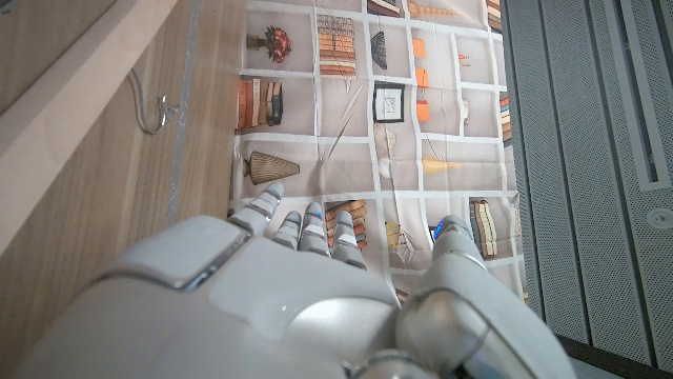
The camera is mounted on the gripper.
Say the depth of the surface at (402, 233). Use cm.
Close to 60.8 centimetres.

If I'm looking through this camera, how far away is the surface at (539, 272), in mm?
It's about 1293 millimetres away.

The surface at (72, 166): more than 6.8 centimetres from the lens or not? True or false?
True

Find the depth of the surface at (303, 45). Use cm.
Somewhere near 64.4 centimetres.

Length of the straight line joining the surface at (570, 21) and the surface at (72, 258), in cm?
Roughly 194.5 centimetres in a straight line.

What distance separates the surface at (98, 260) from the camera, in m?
The surface at (98, 260) sits about 0.176 metres away.

